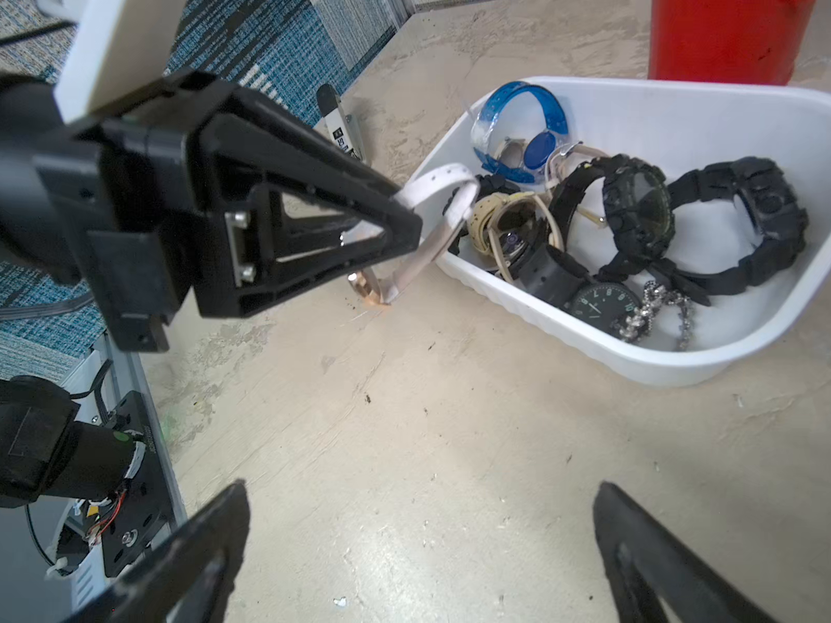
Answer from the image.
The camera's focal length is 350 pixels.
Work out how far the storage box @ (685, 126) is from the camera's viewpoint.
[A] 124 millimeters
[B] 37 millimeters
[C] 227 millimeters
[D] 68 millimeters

[C] 227 millimeters

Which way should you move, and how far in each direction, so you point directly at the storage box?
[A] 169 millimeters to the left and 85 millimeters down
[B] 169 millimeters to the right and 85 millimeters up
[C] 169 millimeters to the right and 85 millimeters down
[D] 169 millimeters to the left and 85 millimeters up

[B] 169 millimeters to the right and 85 millimeters up

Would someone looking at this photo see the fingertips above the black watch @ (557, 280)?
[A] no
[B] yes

[A] no

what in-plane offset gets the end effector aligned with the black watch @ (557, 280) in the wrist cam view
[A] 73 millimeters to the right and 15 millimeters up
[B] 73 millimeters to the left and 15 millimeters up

[A] 73 millimeters to the right and 15 millimeters up

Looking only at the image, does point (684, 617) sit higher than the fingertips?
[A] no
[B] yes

[A] no

